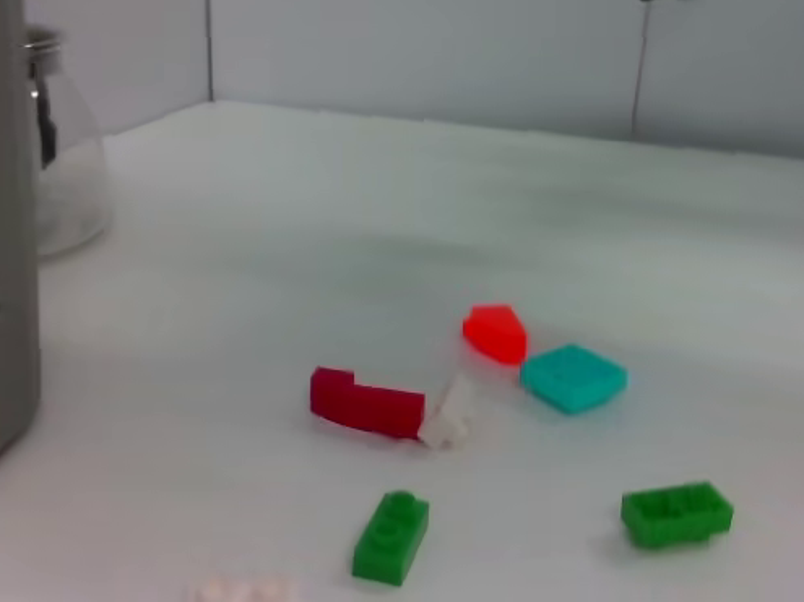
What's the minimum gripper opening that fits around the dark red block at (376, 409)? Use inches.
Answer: 0.7 inches
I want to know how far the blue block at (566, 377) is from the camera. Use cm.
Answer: 40.3 centimeters
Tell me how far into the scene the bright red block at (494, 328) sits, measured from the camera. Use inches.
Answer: 17.4 inches
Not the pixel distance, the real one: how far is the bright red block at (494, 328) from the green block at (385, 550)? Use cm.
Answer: 15.9 centimeters
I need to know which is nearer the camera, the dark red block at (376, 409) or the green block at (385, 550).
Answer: the green block
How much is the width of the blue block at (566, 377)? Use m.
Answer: 0.036 meters
